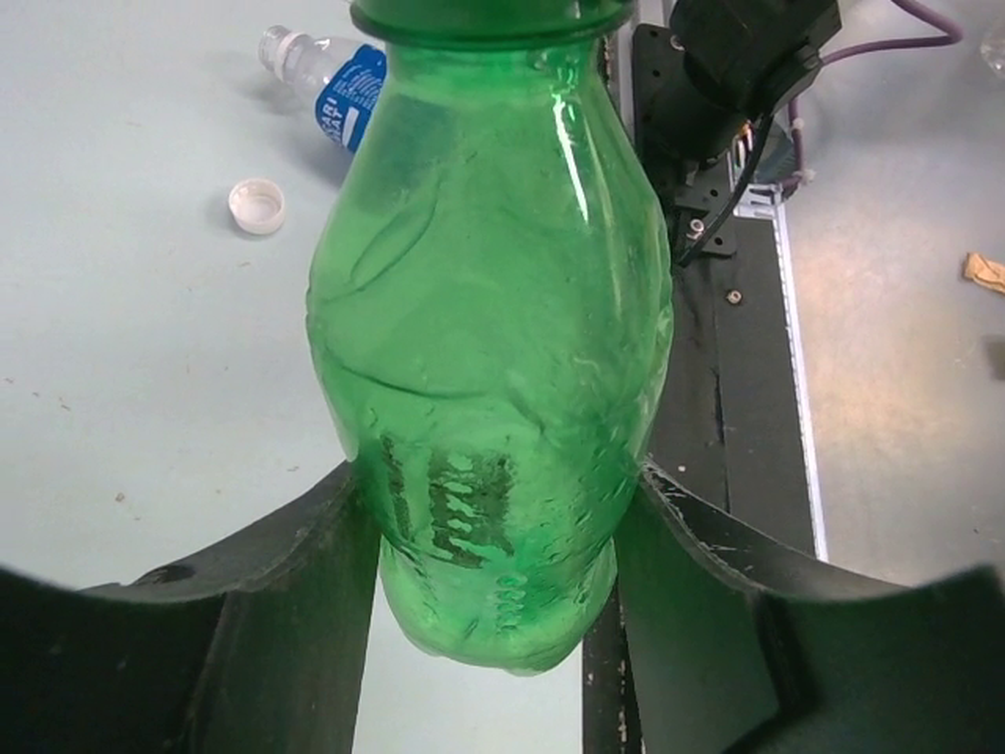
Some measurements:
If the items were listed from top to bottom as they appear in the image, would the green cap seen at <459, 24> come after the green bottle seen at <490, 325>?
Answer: No
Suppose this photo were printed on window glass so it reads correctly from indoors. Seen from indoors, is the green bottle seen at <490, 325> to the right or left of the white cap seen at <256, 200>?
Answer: Right
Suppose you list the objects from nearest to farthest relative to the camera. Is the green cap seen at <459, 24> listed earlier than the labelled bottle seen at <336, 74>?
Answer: Yes
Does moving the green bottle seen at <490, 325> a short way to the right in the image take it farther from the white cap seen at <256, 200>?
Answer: Yes
